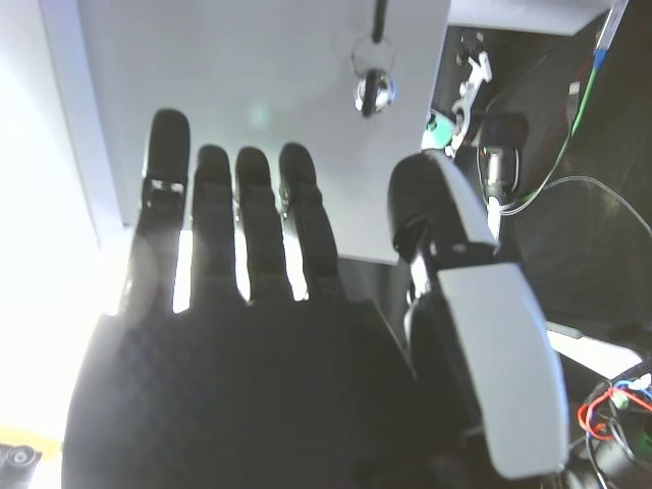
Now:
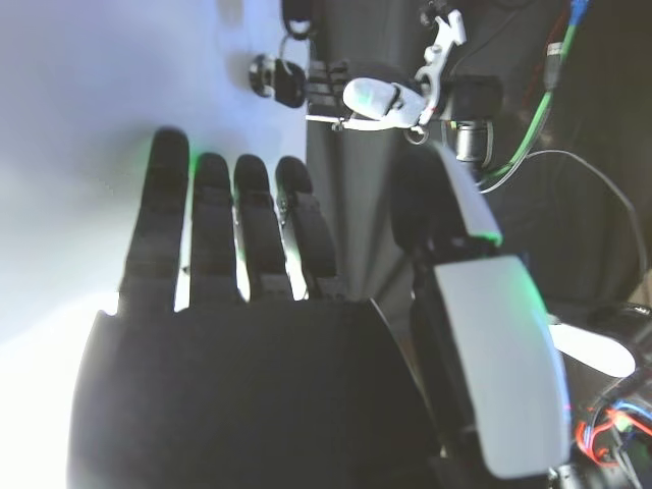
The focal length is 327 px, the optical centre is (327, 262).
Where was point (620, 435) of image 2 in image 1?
[616, 409]
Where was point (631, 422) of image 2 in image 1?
[628, 397]
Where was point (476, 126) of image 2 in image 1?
[504, 154]
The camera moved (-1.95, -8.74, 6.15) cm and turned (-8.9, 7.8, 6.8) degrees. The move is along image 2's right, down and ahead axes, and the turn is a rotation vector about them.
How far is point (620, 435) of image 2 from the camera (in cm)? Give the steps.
Same point in image 1: (616, 409)
Lens distortion: too large to triangulate
Depth ≈ 25.2 cm
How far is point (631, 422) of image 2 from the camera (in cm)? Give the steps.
Same point in image 1: (628, 397)
Lens distortion: too large to triangulate
Depth ≈ 25.0 cm
